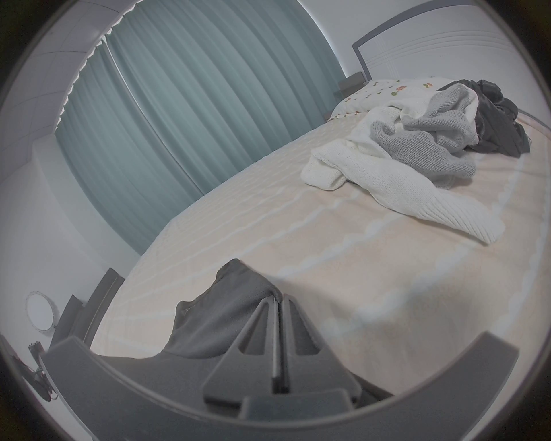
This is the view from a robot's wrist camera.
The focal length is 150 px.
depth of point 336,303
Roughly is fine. Somewhere near 115 mm.
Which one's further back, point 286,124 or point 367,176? Point 286,124, it's more distant.
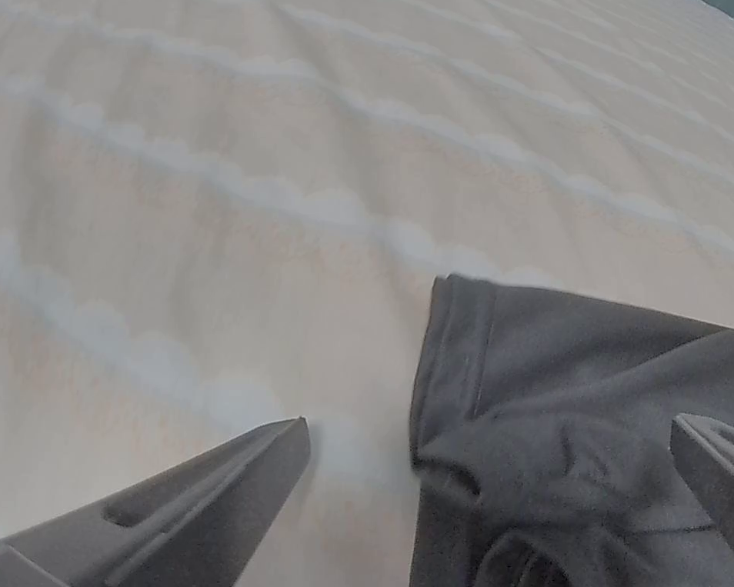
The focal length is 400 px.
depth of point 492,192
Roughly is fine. Somewhere near 171 mm.
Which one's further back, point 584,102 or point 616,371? Point 584,102, it's more distant.
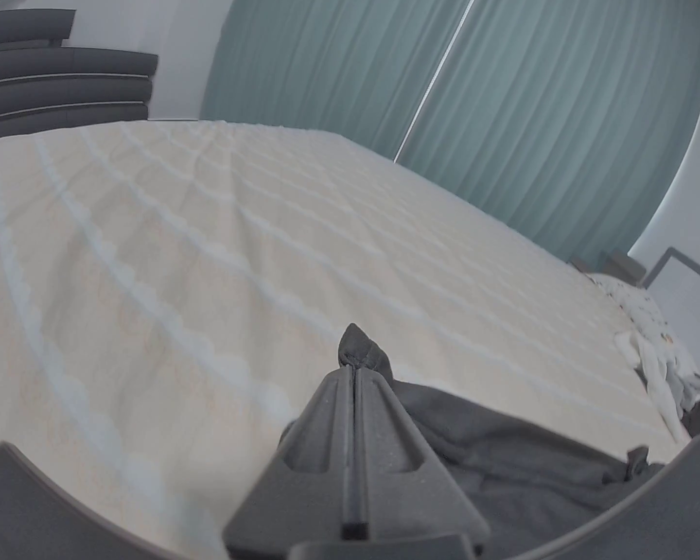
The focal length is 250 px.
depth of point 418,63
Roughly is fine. Somewhere near 1061 mm.
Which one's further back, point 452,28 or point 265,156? Point 452,28, it's more distant.
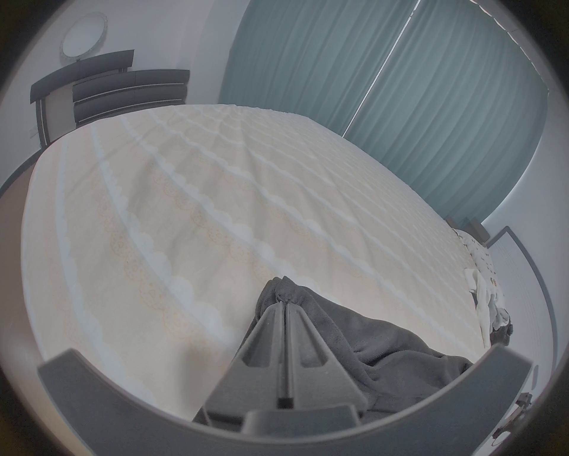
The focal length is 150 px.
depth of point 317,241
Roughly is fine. Somewhere near 186 mm.
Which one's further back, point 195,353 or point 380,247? Point 380,247, it's more distant.
